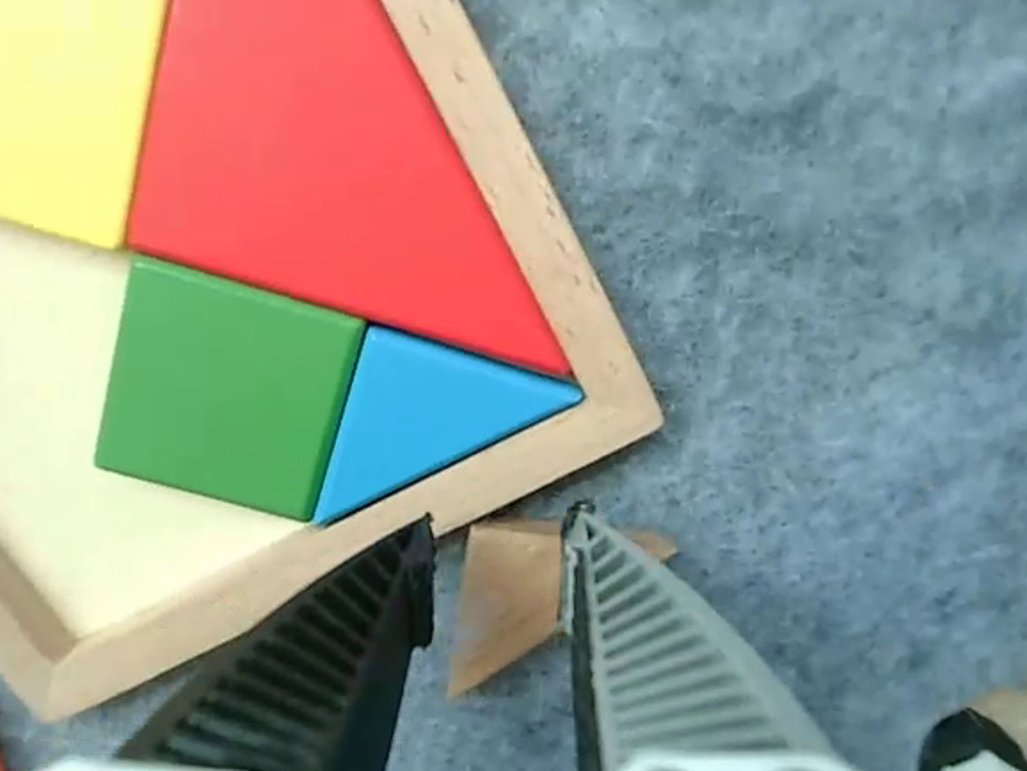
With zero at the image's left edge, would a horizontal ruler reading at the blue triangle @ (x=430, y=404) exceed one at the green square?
yes

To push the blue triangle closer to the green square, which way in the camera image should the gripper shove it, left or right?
left

